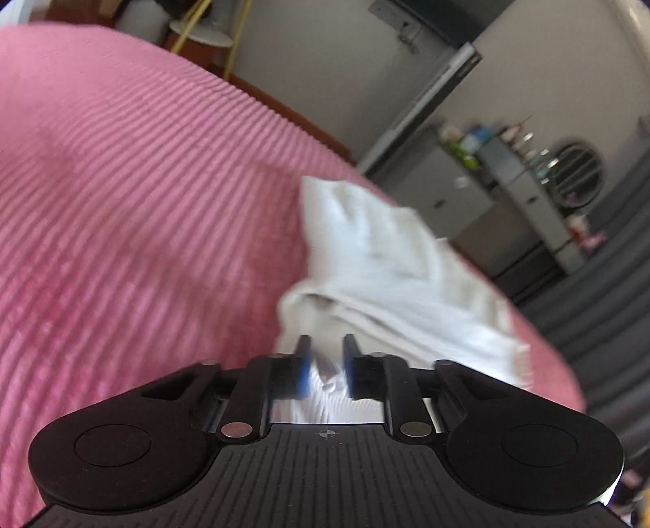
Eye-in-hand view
the surface at <421, 99> z-depth:
4 feet.
3D dist the surface at <383, 263> to the surface at <436, 136>:
4 feet.
depth reading for the surface at <396, 77>:
4 feet.
